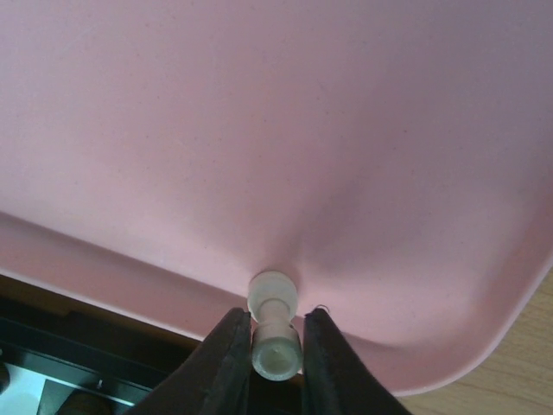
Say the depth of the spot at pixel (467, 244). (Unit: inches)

Roughly 4.2 in from the viewpoint.

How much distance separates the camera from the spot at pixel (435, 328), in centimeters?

Approximately 11.5 cm.

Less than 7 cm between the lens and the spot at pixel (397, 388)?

no

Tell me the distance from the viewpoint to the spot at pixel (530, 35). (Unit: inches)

Around 3.5 in.

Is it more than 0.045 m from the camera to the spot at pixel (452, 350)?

yes

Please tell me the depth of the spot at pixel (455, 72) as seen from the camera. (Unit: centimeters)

It's 9.3 cm away.

